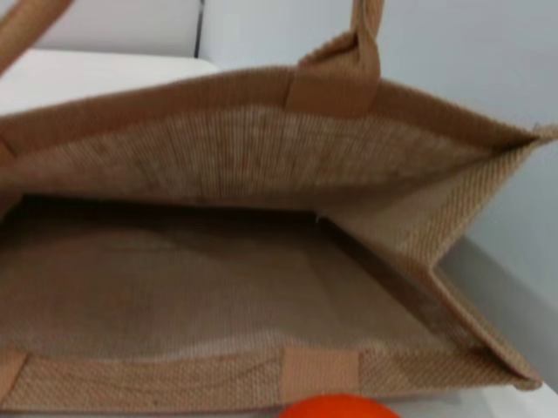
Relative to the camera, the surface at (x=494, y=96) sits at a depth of 15.1 inches.
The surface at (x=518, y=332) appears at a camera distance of 14.4 inches.
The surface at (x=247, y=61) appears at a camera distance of 28.4 inches.
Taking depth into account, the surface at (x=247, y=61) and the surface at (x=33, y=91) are 10.8 inches apart.
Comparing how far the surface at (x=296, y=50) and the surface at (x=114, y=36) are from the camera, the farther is the surface at (x=114, y=36).
